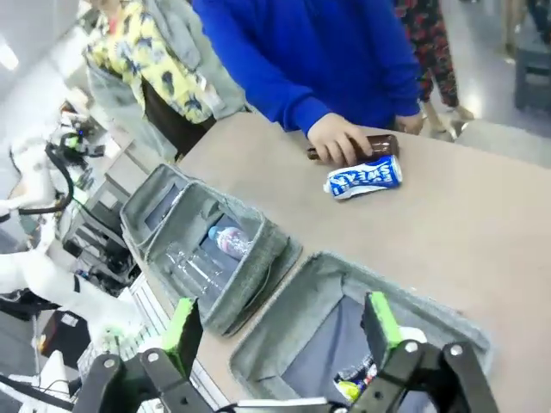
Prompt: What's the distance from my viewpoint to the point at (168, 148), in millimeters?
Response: Approximately 1259 millimeters.

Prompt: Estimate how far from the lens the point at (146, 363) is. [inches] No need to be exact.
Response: Approximately 4 inches.

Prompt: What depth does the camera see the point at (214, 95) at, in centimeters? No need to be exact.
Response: Approximately 105 centimeters.

